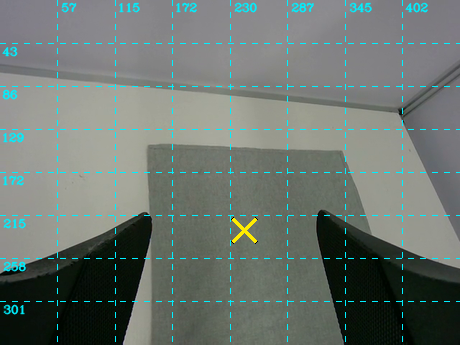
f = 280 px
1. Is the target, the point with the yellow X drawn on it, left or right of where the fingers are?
Right.
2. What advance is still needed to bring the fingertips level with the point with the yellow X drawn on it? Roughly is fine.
~19cm.
